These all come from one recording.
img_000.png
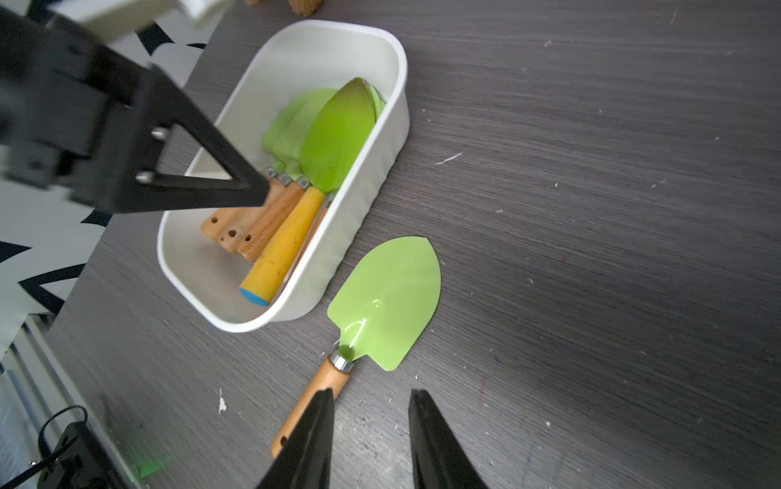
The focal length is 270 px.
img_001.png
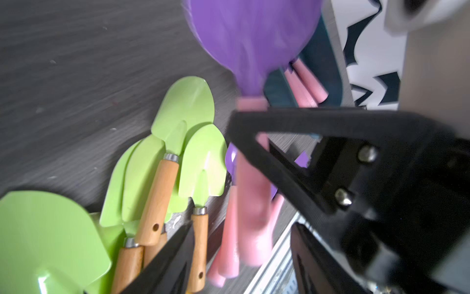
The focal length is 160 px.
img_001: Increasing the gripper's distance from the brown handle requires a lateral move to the right.
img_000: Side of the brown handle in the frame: left.
